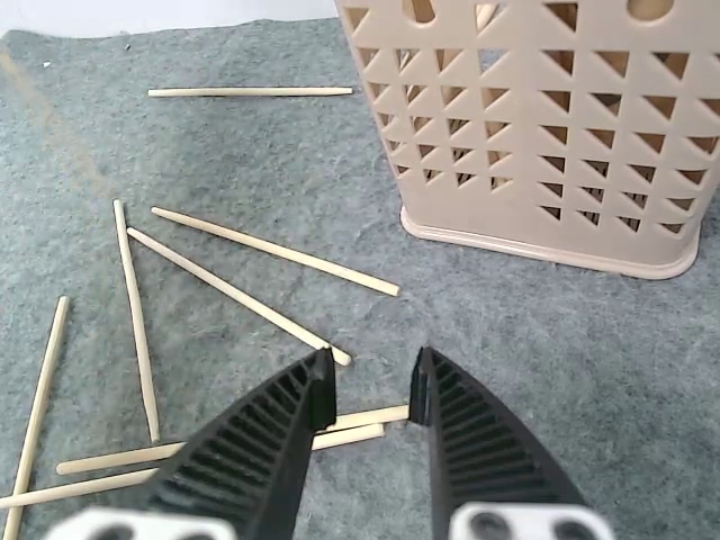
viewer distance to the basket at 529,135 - 19.2 cm
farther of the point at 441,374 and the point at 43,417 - The point at 43,417
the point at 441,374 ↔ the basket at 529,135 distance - 10.9 cm
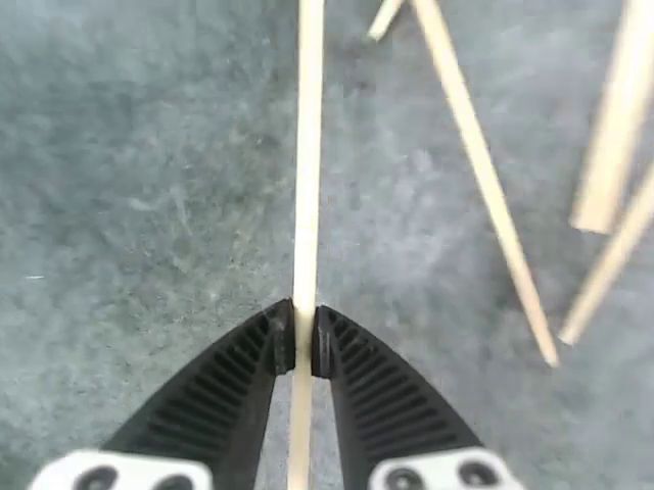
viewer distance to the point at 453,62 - 15.3 cm
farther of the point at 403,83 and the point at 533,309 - The point at 533,309
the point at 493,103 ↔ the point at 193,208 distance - 11.1 cm
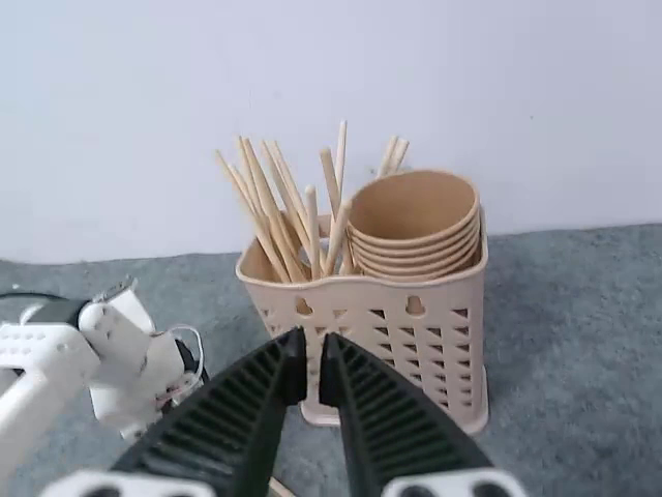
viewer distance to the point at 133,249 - 62.8 cm
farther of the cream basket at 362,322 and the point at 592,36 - The point at 592,36
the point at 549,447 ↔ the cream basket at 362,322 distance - 16.2 cm
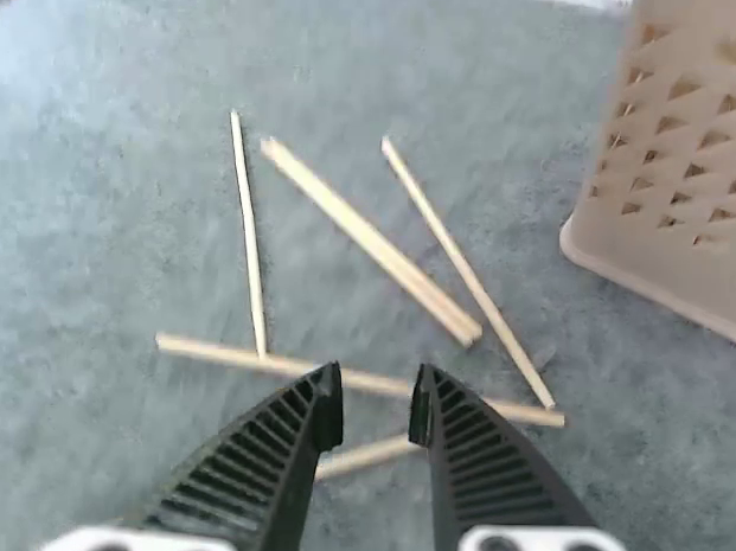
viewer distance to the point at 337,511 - 22.3 cm
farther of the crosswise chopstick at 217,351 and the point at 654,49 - The crosswise chopstick at 217,351
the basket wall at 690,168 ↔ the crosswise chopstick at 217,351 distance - 22.5 cm
